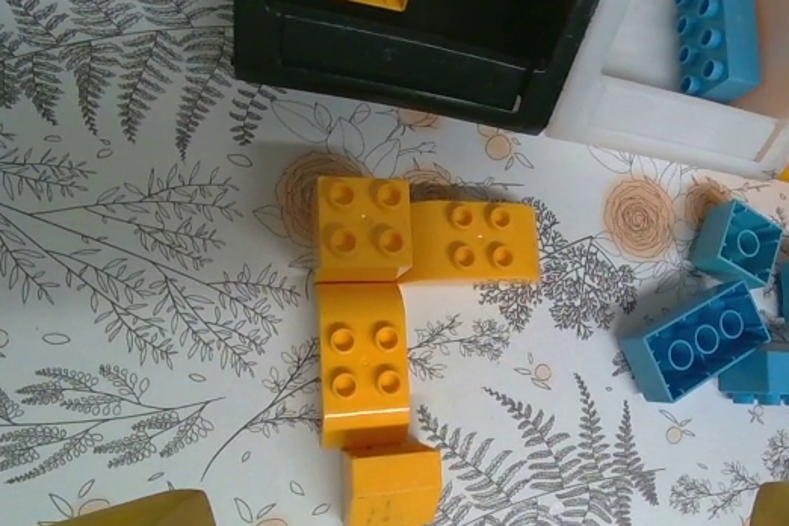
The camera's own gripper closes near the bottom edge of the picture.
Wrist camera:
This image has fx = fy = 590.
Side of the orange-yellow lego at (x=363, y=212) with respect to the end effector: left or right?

From what I can see, left.

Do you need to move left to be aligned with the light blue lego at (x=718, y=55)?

No.

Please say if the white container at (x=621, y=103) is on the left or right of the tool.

Easy: right.

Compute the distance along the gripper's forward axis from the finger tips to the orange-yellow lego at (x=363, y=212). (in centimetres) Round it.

12 cm along the approach axis.

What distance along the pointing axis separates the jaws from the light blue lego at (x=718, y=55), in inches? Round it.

9 in or so.

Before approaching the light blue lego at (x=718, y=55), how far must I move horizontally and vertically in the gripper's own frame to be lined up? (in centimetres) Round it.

Move 11 cm to the right and 5 cm up.

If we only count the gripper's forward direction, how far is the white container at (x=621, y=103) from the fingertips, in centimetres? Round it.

About 19 cm.

